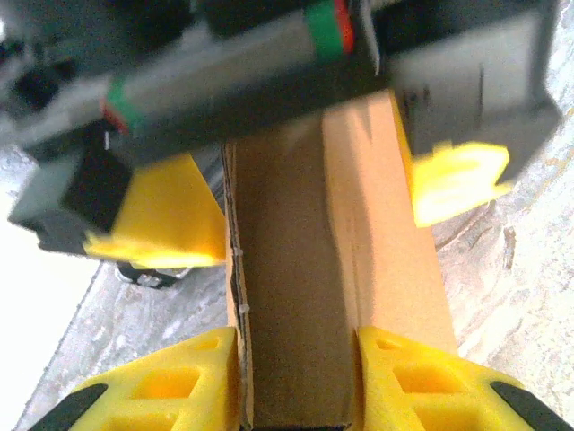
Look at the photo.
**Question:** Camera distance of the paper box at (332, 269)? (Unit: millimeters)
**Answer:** ~93 mm

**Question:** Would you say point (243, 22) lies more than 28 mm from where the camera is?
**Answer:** yes

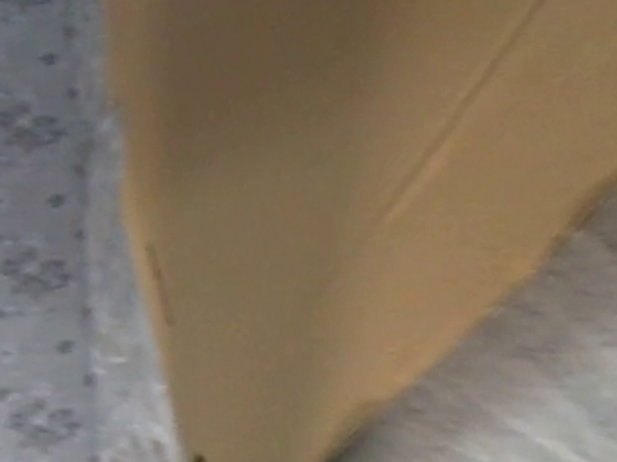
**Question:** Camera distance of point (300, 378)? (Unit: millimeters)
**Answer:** ~212 mm

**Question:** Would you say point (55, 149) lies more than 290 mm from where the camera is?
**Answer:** yes

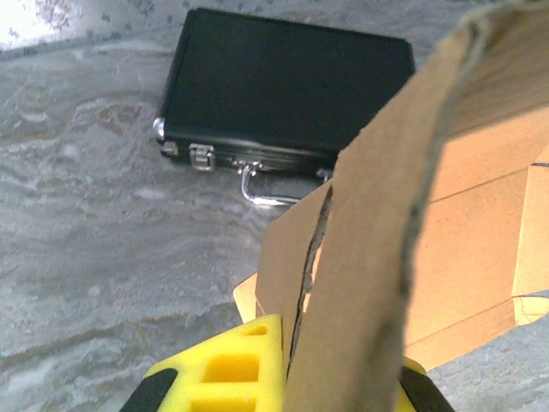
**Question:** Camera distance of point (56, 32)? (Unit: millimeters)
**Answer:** ~458 mm

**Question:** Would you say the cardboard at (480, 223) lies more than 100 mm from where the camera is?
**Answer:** yes

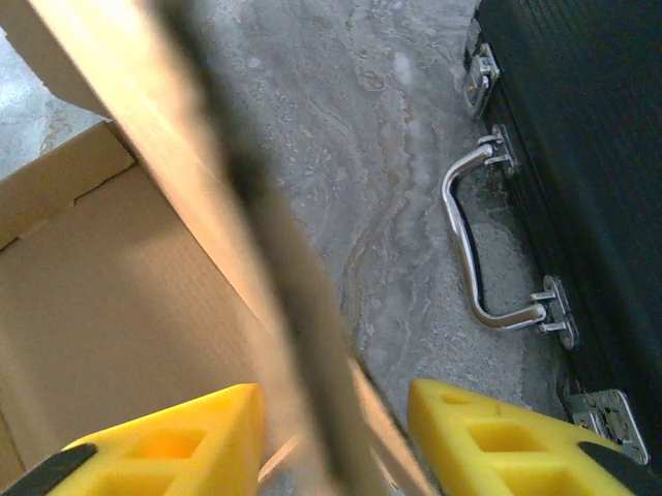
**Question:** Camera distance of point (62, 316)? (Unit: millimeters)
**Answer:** ~236 mm

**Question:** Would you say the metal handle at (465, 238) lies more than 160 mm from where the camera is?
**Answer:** yes

